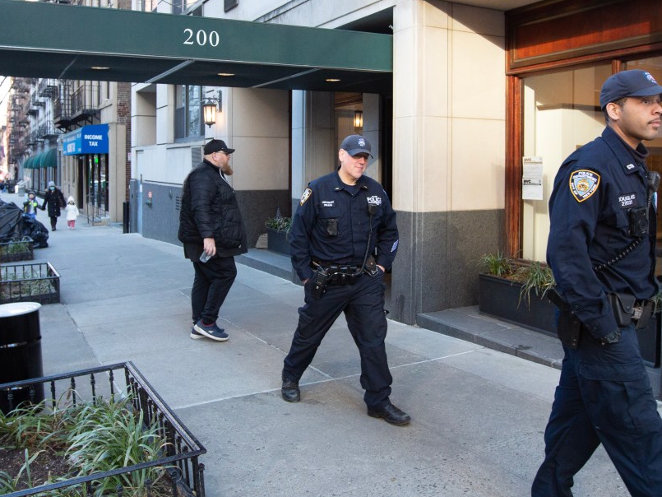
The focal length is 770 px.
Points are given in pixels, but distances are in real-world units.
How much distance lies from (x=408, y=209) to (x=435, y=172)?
488mm

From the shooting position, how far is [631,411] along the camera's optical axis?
10.0 feet

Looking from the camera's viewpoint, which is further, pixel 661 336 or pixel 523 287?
pixel 523 287

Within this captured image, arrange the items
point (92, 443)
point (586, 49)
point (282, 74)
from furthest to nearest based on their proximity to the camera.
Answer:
1. point (282, 74)
2. point (586, 49)
3. point (92, 443)

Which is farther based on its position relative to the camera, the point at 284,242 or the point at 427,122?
the point at 284,242

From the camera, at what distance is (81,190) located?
1506 inches

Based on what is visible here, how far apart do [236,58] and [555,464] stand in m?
5.47

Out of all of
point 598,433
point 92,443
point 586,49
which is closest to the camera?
point 598,433

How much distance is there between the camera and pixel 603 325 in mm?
3054

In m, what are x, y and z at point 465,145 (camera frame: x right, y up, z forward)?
(1.48, 1.13, 8.46)

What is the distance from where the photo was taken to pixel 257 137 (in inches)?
551

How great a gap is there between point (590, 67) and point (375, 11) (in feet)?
8.42

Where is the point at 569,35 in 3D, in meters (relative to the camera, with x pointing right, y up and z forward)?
(2.41, 2.15, 7.80)

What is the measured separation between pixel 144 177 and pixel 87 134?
7541mm

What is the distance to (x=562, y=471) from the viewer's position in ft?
11.2

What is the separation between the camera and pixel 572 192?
10.4ft

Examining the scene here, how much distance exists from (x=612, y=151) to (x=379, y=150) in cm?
826

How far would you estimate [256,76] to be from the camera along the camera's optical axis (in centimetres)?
947

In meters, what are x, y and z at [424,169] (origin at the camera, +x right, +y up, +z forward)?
(0.99, 0.83, 8.15)

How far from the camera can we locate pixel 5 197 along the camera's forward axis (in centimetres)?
5507

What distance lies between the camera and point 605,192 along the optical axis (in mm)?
3154

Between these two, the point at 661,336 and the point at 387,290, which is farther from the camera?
the point at 387,290

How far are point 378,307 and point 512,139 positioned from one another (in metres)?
4.18
